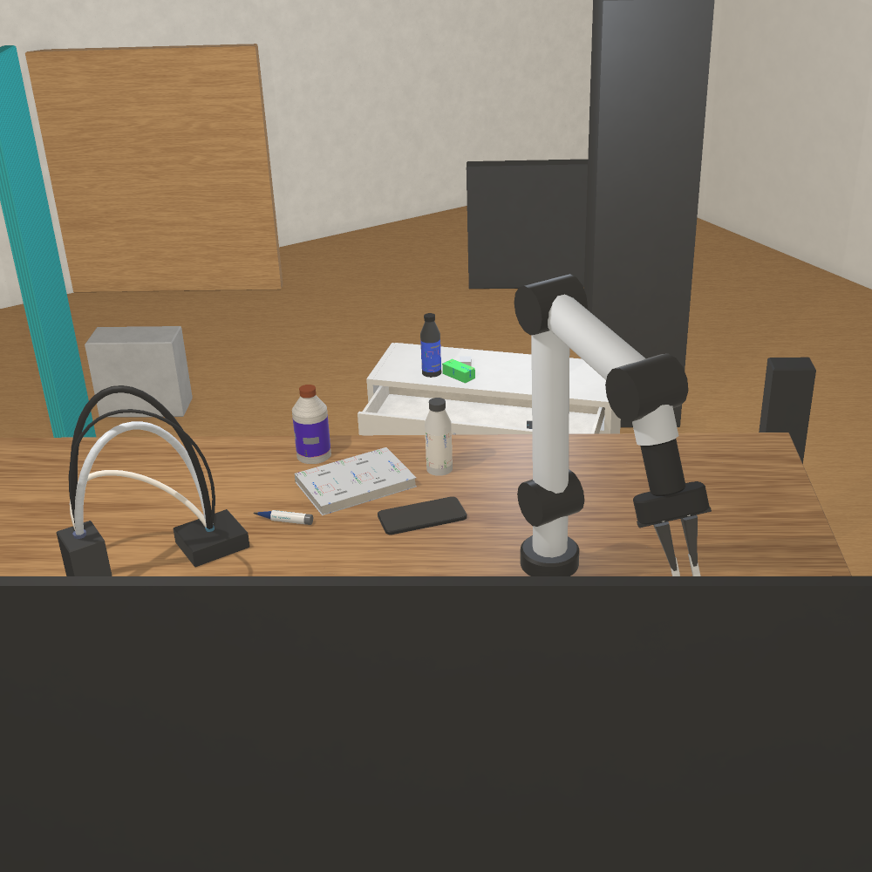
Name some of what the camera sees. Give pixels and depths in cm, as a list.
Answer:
- phone [421,515]: 201.2 cm
- marker [287,516]: 201.2 cm

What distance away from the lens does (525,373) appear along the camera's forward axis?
3164 millimetres

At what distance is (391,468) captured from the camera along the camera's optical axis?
2129 mm

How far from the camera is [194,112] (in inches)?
178.82

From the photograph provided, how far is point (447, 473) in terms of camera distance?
214.4 centimetres

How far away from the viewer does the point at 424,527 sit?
6.533ft

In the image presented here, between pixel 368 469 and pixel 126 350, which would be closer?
pixel 368 469

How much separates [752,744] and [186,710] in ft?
2.47

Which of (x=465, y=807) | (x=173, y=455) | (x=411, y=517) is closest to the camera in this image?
(x=465, y=807)

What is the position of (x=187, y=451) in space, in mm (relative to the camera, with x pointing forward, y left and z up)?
(1836, 392, -24)

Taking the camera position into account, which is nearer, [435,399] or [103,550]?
[103,550]

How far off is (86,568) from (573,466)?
87.9 cm

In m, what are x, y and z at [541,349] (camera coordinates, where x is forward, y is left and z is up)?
(1.679, -0.153, 0.125)

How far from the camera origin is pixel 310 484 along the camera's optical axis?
2.09m

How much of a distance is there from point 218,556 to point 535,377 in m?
0.62

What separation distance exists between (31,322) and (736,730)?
2.47 m

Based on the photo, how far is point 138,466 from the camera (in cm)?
220.4

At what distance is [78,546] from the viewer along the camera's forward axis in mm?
1798
